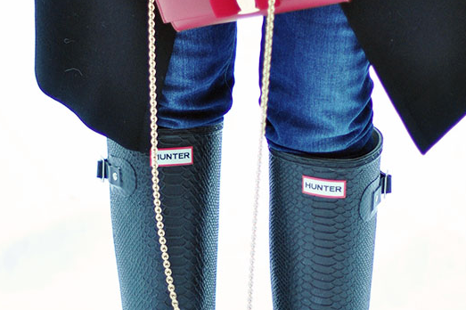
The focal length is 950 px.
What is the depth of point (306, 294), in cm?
109.2
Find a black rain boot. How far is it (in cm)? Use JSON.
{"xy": [320, 308], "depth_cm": 108.9}
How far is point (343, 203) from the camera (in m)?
1.043
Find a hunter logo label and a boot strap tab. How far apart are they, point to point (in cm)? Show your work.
Hunter logo label: at (323, 188), depth ≈ 103.9 cm
Boot strap tab: at (374, 195), depth ≈ 107.7 cm
Gap in the image plane ≈ 6.1 cm
Depth gap = 107.7 − 103.9 = 3.8 cm
Distance = √(gap in the image plane² + depth gap²) = √(6.1² + 3.8²) = 7.2 cm
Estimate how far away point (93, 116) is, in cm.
102.6
